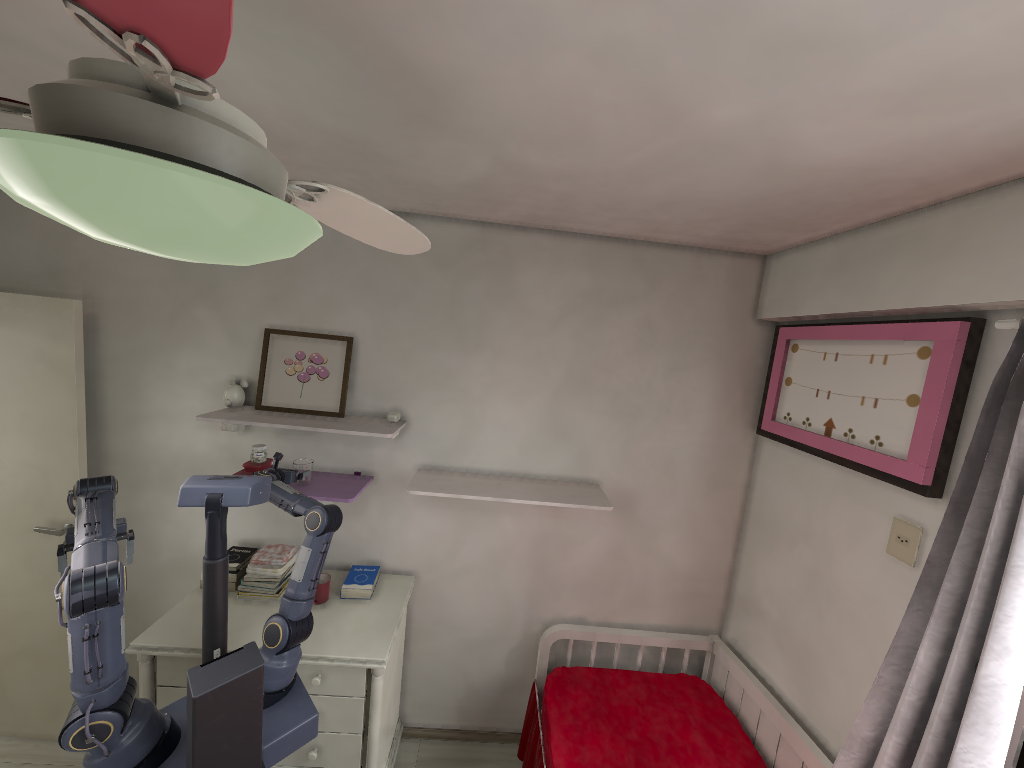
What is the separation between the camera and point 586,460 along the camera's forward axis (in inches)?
72.71

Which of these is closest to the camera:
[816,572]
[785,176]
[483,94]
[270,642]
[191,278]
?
[483,94]

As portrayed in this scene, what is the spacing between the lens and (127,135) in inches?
13.75

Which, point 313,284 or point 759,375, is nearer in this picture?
point 313,284

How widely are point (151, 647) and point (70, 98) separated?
1.793m

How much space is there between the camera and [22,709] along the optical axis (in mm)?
1782

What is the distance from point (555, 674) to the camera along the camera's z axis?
180.3 centimetres

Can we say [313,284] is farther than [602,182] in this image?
Yes

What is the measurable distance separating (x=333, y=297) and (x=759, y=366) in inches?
79.70

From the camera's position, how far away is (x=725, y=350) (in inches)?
71.06

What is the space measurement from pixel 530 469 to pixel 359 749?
1.256 meters

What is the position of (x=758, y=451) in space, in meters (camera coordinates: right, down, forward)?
(1.207, 0.331, 1.852)

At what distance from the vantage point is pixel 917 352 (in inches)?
44.84

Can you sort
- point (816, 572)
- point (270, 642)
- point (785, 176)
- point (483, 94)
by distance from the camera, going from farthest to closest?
point (816, 572) > point (270, 642) > point (785, 176) > point (483, 94)

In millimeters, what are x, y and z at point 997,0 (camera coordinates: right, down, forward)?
(640, -505, 499)

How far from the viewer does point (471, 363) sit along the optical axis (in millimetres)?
1769

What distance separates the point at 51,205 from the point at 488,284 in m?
1.444

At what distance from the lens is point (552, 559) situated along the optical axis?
1904 mm

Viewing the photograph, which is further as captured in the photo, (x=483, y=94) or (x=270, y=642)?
(x=270, y=642)

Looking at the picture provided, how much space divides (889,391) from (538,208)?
4.365 feet

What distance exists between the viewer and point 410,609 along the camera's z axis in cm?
190.9

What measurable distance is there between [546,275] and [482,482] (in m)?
0.991

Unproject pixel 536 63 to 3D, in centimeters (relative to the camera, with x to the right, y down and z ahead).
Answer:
(4.5, -59.2, 69.8)
